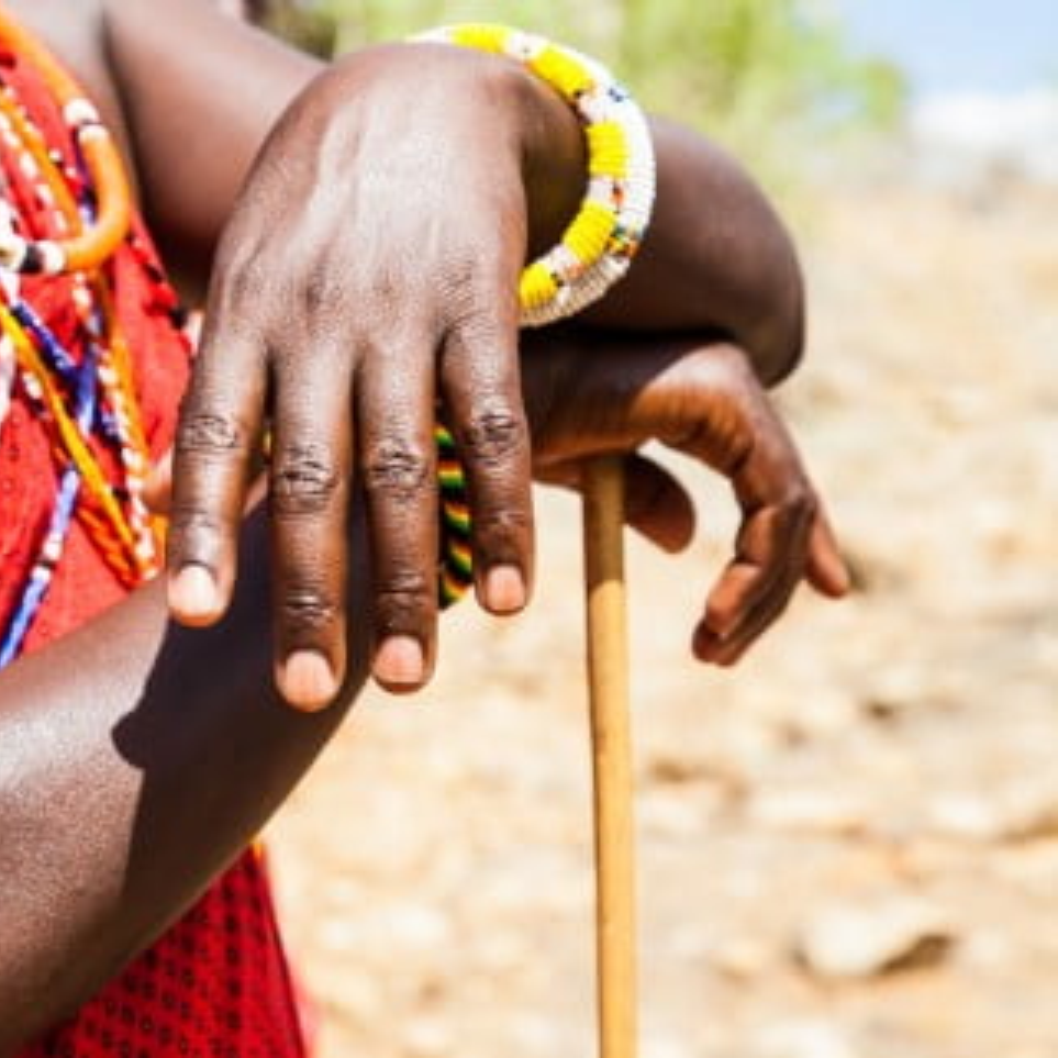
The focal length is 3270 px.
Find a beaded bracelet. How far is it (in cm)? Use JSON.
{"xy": [604, 166], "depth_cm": 84.5}
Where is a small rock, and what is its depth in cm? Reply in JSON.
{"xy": [875, 937], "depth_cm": 204.1}
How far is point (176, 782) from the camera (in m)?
0.759
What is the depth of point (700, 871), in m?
2.298
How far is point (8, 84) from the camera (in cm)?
92.5
